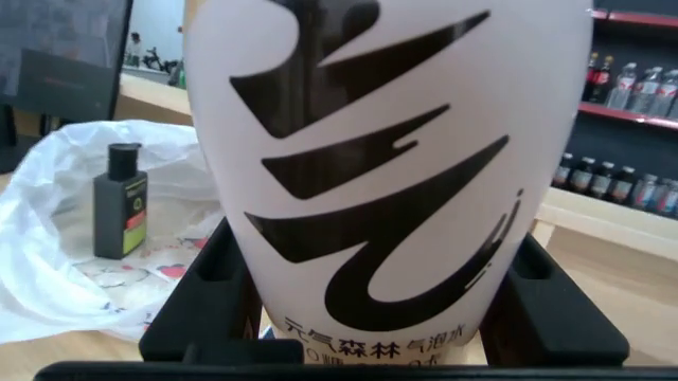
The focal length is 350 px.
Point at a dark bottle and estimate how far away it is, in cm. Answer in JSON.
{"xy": [121, 185], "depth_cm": 41.2}
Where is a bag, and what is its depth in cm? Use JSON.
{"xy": [69, 291], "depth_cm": 33.4}
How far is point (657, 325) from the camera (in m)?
0.446
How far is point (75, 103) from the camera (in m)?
0.627
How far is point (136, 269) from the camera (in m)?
0.420
